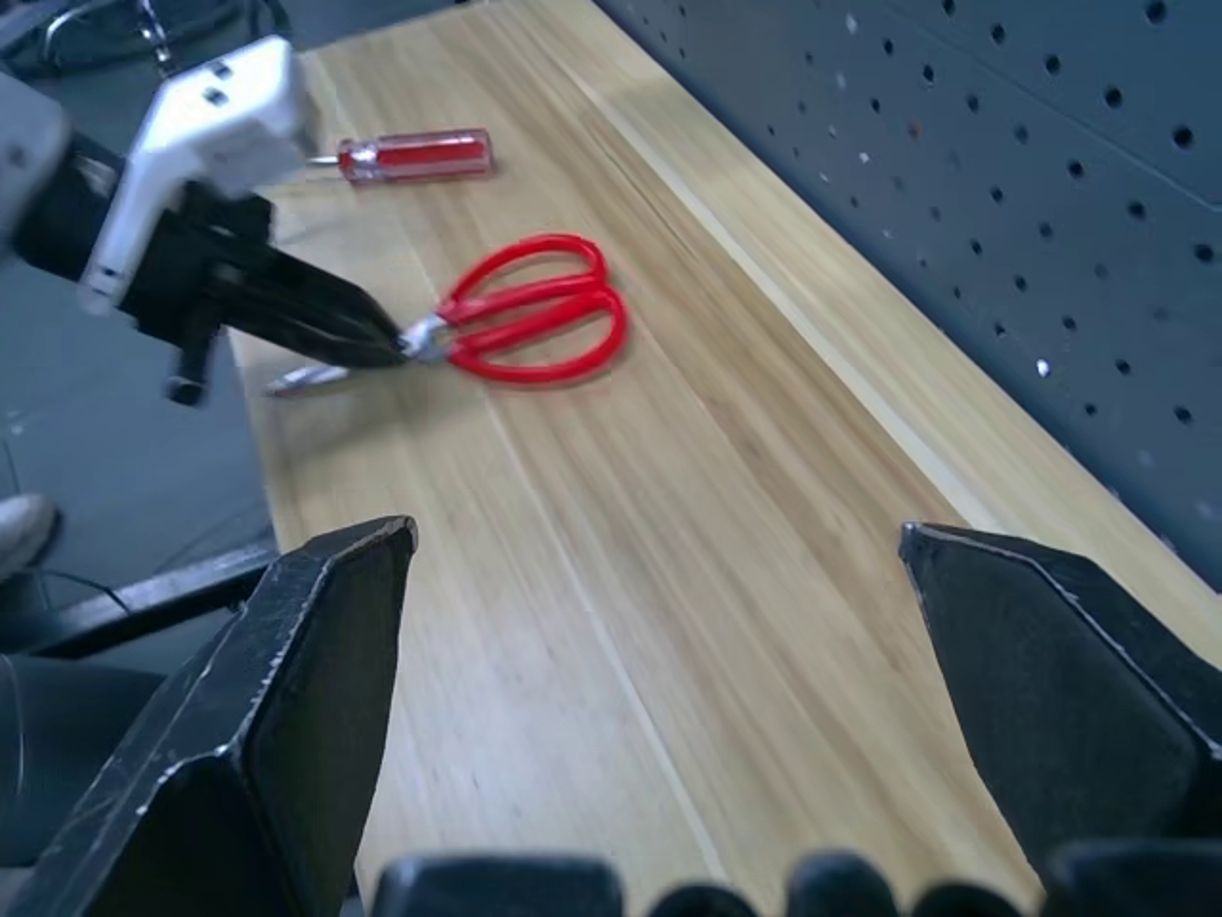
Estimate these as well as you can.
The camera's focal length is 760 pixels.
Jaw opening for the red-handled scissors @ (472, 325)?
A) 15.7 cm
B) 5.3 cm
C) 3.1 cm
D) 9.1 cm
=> D
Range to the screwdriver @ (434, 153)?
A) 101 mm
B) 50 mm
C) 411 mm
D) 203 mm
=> C
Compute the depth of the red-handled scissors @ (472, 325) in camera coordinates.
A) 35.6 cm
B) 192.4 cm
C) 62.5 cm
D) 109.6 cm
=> A
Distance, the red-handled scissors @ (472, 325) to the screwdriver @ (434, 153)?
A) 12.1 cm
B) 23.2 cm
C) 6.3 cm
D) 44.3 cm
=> A
